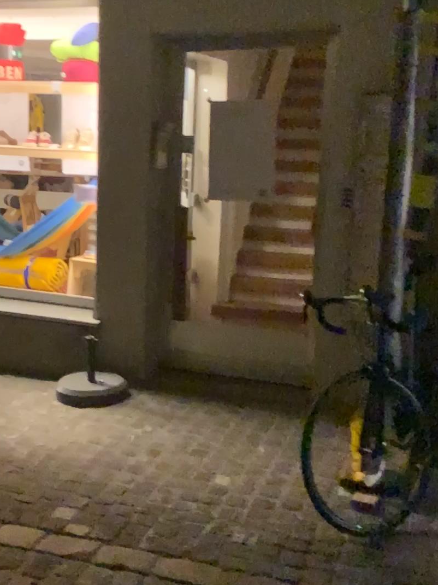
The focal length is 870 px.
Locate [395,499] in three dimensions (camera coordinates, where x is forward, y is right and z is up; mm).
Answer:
(3812, 757, -890)

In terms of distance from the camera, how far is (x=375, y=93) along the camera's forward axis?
4.56 meters

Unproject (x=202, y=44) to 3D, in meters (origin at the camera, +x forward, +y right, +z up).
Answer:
(4.90, -0.09, 1.40)

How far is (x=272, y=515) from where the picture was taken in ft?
12.2

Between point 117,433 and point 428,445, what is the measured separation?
1.57m

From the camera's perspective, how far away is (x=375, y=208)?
4.62m

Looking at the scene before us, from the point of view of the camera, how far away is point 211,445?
4408 mm

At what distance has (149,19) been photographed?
4.95 metres

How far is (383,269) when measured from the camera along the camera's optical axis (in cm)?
452

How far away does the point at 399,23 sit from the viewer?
4295 mm

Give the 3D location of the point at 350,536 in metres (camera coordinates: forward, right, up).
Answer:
(3.56, 0.53, -0.98)

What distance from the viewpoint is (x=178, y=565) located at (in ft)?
10.8

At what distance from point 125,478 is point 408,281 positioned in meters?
1.65

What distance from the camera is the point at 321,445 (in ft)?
14.3
